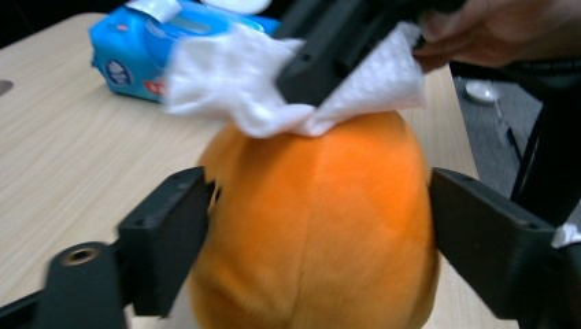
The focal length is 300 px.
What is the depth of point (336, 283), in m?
0.07
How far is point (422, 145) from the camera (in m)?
0.27
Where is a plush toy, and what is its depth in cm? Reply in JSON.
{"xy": [317, 259], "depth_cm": 7.2}
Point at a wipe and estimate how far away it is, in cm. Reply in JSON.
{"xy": [213, 92], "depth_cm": 7.3}
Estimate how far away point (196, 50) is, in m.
0.07
